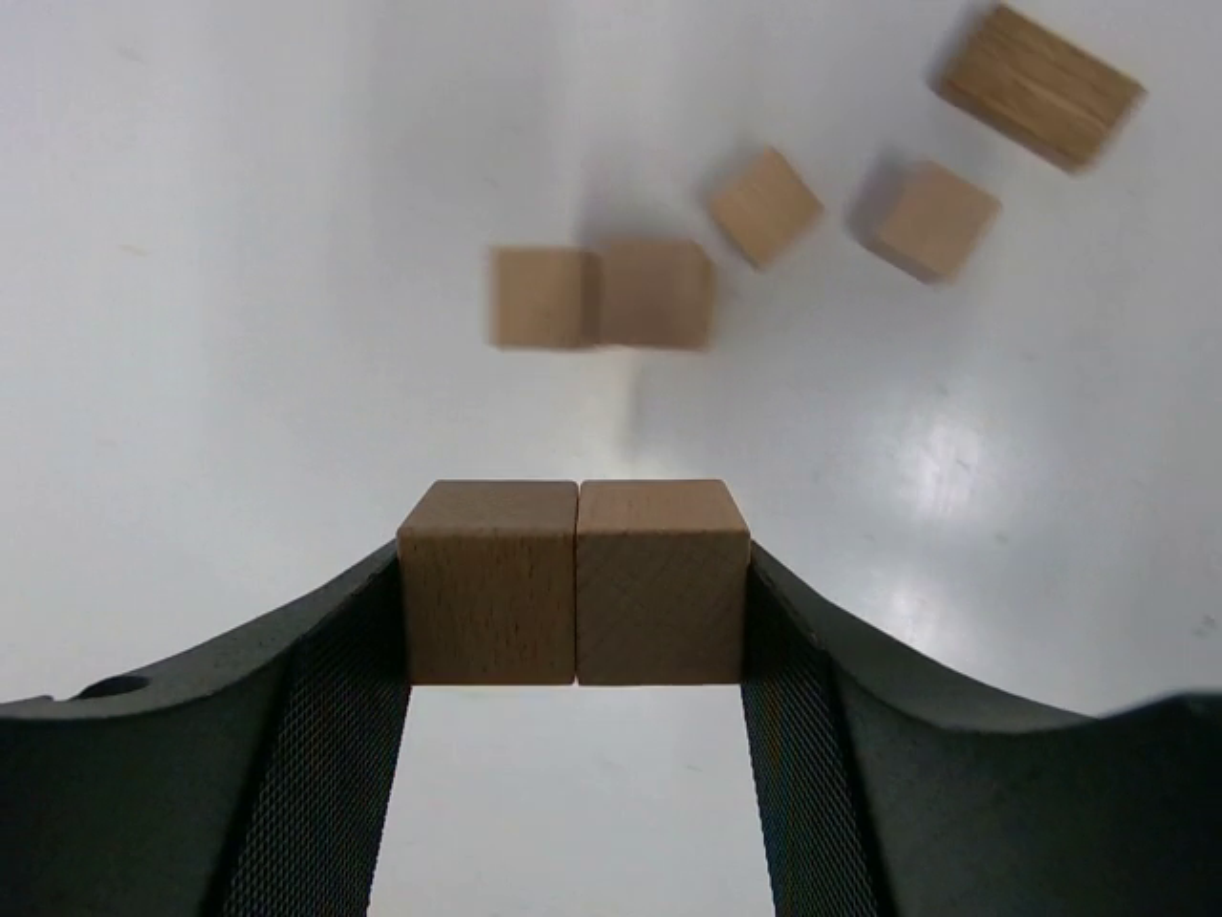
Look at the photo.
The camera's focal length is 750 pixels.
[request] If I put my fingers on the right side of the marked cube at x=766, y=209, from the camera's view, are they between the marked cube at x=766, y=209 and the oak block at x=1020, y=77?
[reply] Yes
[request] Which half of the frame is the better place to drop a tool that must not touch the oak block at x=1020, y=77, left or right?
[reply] Left
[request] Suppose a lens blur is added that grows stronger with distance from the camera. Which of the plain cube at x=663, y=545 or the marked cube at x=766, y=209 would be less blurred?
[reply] The plain cube
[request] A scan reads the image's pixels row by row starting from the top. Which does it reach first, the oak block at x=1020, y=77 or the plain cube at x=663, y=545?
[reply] The oak block
